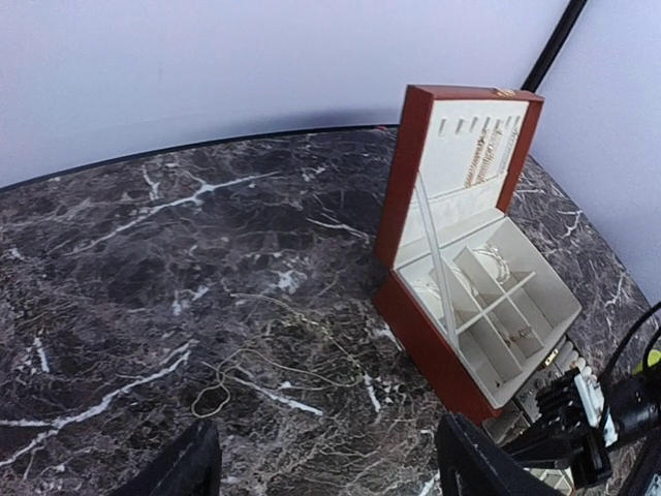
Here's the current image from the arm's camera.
The z-distance from the camera to the spot at pixel column 38, row 172 is 383 mm.
The range from the camera to the spot at pixel column 464, row 469 is 68 mm.
The real-world distance between the spot at pixel column 564, row 32 and the spot at pixel column 448, row 348 is approximately 826 mm.
The straight-line distance between the spot at pixel column 412, row 477 and the spot at pixel column 461, row 267 is 264 mm.
Measured from the camera, the closer of the spot at pixel column 448, row 348 and the spot at pixel column 395, row 334 is the spot at pixel column 448, row 348.
The distance from the camera to the spot at pixel column 564, row 32 is 601 mm.
